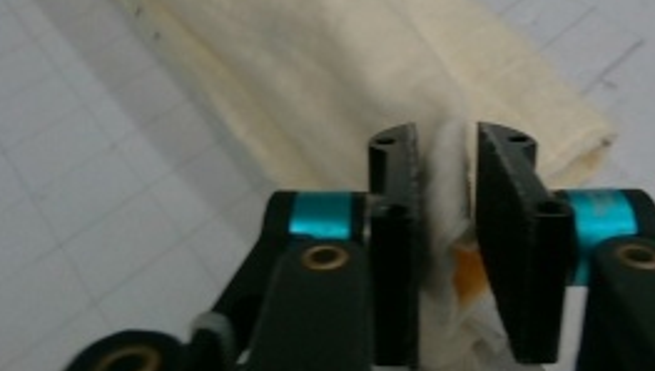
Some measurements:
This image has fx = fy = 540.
Give me the depth of the surface at (x=327, y=158). Don't use digits.
One hundred twenty-nine millimetres.
How far from the camera would you say the surface at (x=88, y=240) is? Don't use digits.
One hundred forty-five millimetres.
Between the surface at (x=287, y=51) and the surface at (x=222, y=113), what's closest to the camera?
The surface at (x=287, y=51).
Could you estimate how far the surface at (x=277, y=46) is from the camera? Don't use digits.
One hundred thirty-five millimetres.
Can you tell how far the surface at (x=43, y=270) is from the camera? Don't use digits.
One hundred forty-two millimetres.
What's the z-distance of the surface at (x=526, y=75) from the camera? Don't use digits.
One hundred thirty-one millimetres.
The surface at (x=222, y=113) and the surface at (x=43, y=270): distance? Don't use digits.
Fifty-nine millimetres.
